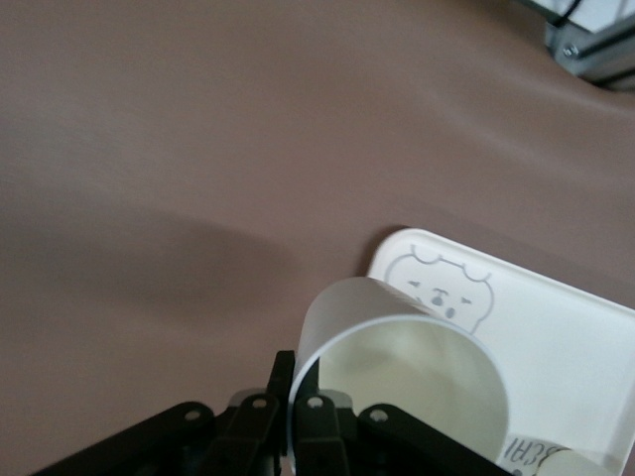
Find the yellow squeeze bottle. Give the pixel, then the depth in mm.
not in frame
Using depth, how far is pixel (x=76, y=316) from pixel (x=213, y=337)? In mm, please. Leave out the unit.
99
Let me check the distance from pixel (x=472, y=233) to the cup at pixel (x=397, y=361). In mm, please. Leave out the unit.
160
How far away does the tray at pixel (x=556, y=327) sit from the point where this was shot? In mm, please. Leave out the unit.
346
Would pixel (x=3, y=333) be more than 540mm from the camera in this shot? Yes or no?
no
